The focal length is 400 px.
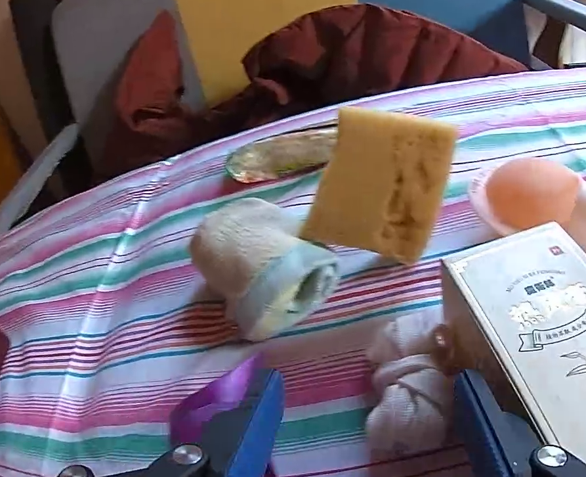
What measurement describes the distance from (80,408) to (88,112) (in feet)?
3.085

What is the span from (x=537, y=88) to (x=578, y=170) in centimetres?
13.6

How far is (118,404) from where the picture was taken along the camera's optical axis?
0.193 meters

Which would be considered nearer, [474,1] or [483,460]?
[483,460]

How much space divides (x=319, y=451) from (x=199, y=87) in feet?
2.873

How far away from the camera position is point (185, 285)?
9.67 inches

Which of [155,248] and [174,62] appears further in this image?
[174,62]

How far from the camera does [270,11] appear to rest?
772mm

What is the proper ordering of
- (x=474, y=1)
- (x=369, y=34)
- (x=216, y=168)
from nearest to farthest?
(x=216, y=168) → (x=369, y=34) → (x=474, y=1)

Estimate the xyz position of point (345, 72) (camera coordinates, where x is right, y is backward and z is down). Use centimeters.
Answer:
(6.2, -49.9, -21.9)

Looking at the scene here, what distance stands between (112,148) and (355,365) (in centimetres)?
72.6

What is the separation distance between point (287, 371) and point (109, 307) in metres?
0.153

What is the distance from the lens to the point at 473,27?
73.9 centimetres

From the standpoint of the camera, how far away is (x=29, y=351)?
25.8 centimetres

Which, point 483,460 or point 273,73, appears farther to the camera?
point 273,73

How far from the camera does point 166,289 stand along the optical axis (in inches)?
9.86

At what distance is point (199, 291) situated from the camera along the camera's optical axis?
234mm

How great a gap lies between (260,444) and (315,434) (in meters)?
0.069

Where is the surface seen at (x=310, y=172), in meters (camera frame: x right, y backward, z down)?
(0.012, -0.295, -0.048)

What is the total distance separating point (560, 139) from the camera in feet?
0.797

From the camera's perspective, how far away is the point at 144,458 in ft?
0.534

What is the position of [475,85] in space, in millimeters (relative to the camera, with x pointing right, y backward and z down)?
(167, -337, -150)

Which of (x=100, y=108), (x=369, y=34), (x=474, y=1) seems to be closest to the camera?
(x=369, y=34)
